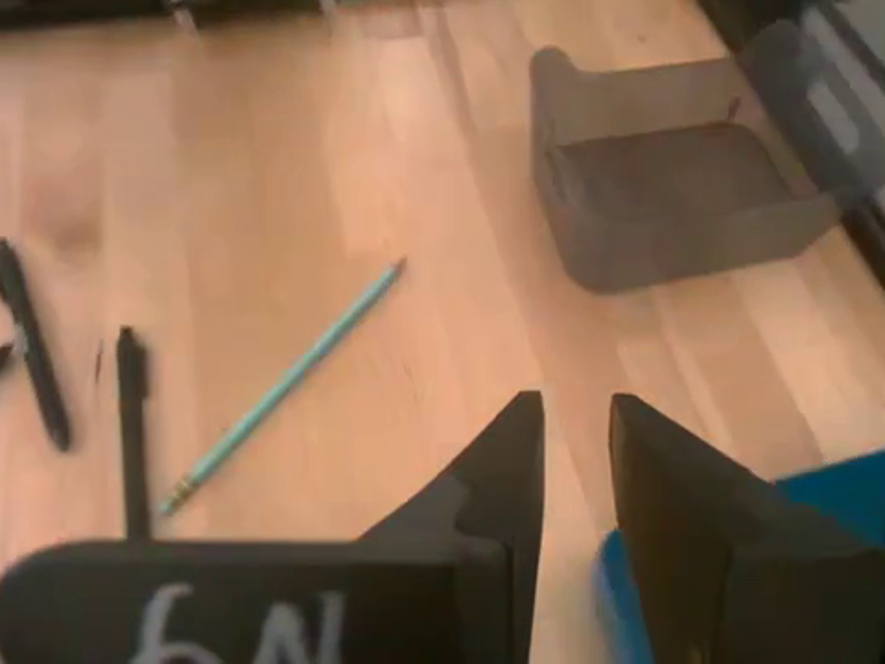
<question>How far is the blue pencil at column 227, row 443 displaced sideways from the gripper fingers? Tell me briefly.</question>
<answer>About 16.9 cm to the left, I think.</answer>
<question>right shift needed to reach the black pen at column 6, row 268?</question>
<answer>no</answer>
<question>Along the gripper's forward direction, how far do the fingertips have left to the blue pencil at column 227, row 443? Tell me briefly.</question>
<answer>The blue pencil at column 227, row 443 is 17.8 cm ahead.</answer>
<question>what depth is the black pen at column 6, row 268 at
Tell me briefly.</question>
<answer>I'd say 34.7 cm.</answer>
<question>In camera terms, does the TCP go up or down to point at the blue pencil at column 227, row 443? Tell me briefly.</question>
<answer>Move the hand down.</answer>
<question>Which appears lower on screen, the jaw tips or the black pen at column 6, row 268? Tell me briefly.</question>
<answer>The jaw tips are lower in the 2D image.</answer>
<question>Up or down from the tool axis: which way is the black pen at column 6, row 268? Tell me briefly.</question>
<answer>Shift down.</answer>
